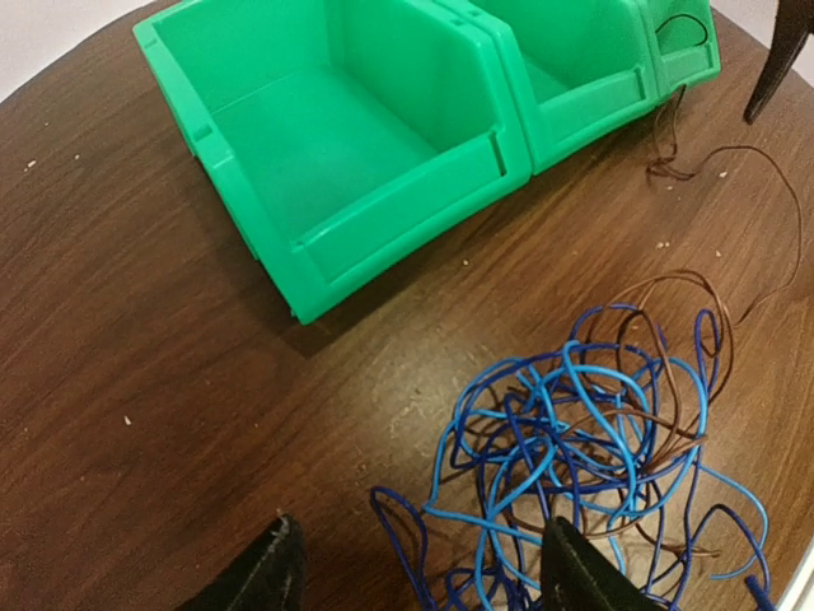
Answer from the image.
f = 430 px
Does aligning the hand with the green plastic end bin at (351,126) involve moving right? no
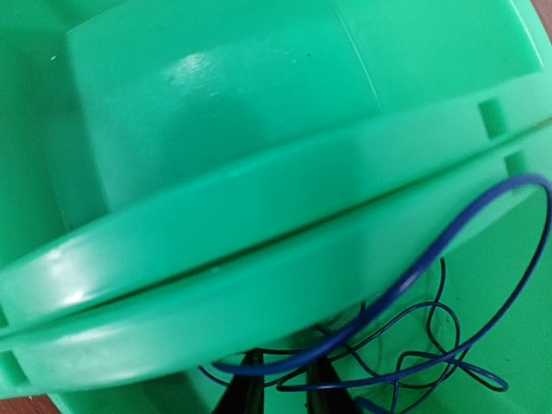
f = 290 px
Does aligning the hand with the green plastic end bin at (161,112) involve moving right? no
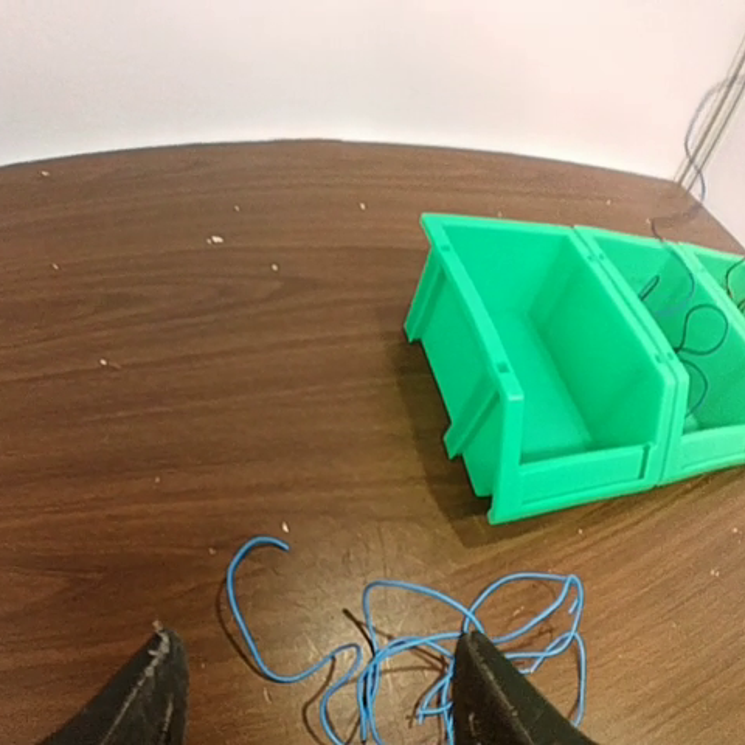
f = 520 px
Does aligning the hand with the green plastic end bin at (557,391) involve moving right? yes
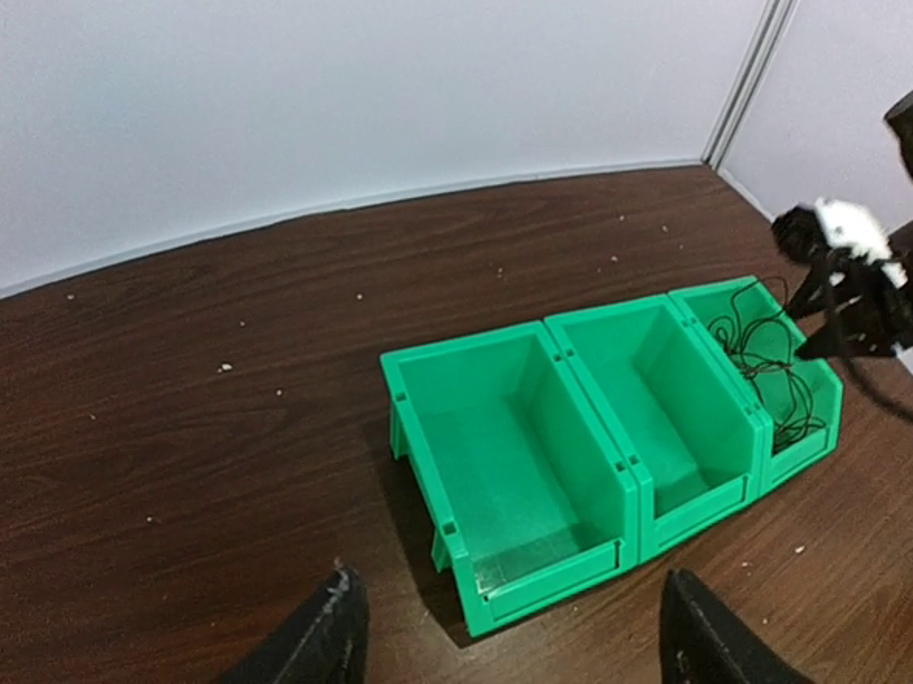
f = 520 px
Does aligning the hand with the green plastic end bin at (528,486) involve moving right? yes
